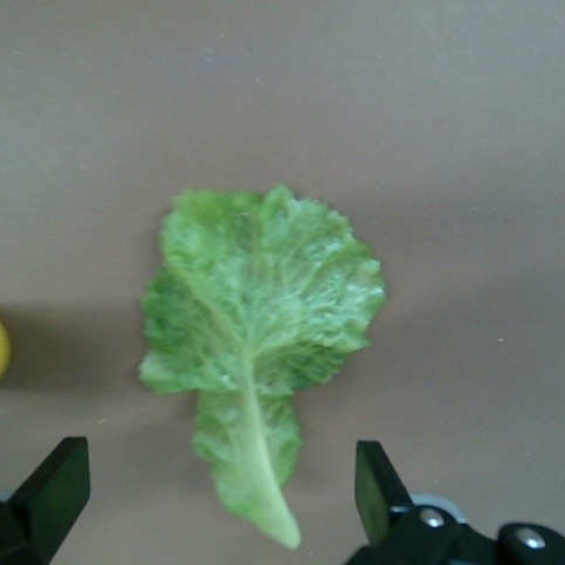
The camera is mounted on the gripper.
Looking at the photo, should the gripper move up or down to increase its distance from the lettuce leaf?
down
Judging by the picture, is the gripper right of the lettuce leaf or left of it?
left
